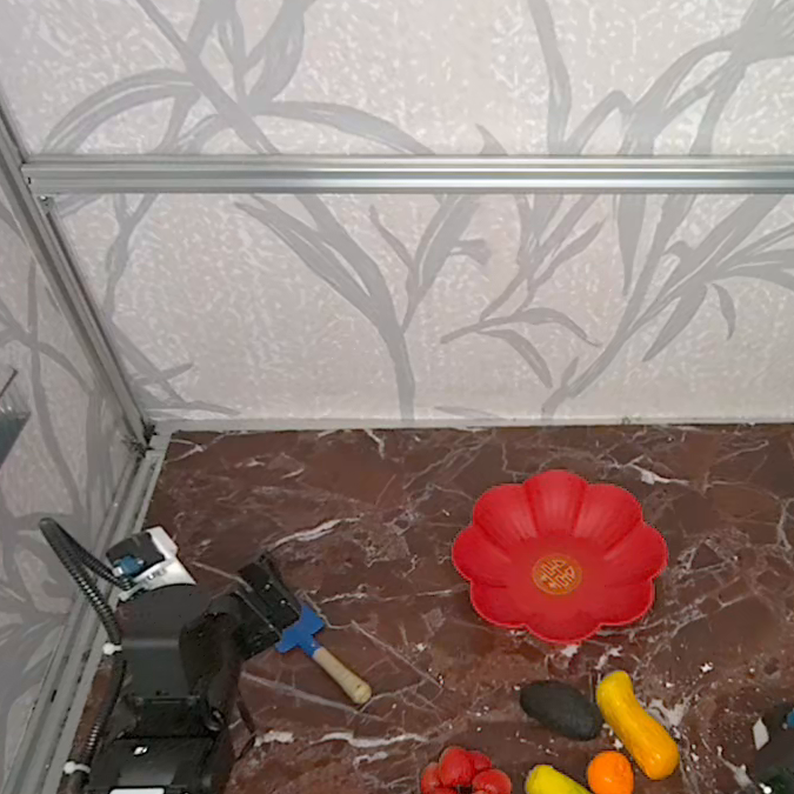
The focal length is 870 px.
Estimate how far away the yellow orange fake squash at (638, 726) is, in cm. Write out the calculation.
Edges: (605, 675), (672, 776)
True span ~ 12.4 cm
Span in pixels = sqrt((672 - 605)**2 + (776 - 675)**2) = 121 px
Depth = focal length * true span / span in pixels = 870 * 12.4 / 121 = 89.2 cm
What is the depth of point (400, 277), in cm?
109.4
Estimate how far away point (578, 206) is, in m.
1.026
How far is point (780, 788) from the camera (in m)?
0.646
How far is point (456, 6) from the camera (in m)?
0.854
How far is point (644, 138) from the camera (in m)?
0.959
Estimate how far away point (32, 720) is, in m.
1.007
